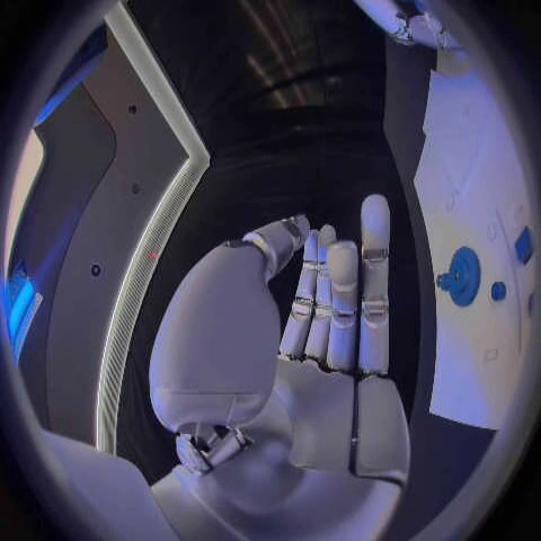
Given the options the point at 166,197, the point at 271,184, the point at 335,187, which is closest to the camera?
the point at 335,187

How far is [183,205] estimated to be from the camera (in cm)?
148.0

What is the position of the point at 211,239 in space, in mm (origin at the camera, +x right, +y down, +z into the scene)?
(-455, -189, 1071)

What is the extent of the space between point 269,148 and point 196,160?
1035 millimetres

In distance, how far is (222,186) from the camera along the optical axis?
1.242 m

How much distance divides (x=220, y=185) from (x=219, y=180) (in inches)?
3.15

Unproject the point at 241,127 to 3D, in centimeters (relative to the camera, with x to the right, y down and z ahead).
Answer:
(-30.0, -112.4, 122.4)

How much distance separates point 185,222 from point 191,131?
103.5 cm

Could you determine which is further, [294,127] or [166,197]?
[166,197]

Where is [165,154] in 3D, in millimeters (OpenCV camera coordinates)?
(-1221, -1060, 1283)

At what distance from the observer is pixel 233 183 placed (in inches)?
46.39

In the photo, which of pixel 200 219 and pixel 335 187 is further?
pixel 200 219

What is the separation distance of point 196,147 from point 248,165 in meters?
0.970

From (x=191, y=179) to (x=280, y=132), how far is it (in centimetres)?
111.5

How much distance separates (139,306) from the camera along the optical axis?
3.988 feet

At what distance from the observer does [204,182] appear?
1.446m

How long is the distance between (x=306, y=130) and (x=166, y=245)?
5.203ft

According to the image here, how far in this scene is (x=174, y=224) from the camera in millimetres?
1430

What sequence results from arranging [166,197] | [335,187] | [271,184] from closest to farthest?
[335,187], [271,184], [166,197]

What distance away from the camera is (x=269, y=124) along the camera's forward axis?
1.073 meters

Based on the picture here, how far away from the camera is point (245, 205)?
1021 mm

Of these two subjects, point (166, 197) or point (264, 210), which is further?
point (166, 197)

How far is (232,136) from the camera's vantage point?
4.404ft
